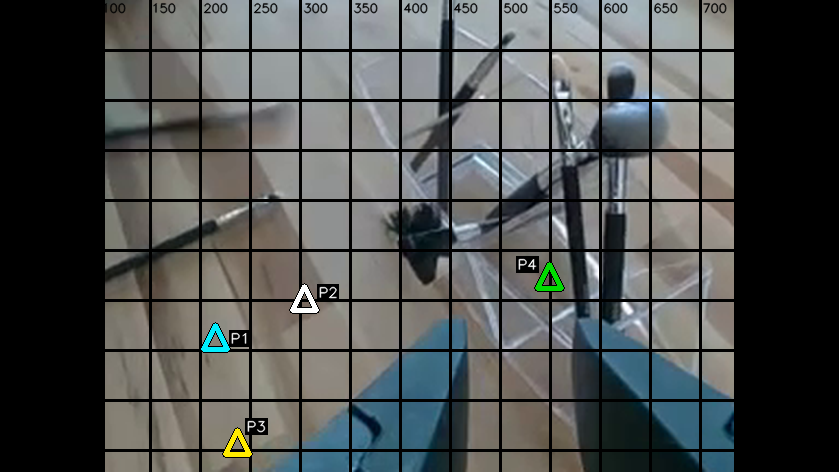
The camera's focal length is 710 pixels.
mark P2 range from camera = 362 millimeters
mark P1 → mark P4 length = 168 millimeters
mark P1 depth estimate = 360 millimeters
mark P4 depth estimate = 335 millimeters
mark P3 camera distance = 321 millimeters
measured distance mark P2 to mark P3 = 77 millimeters
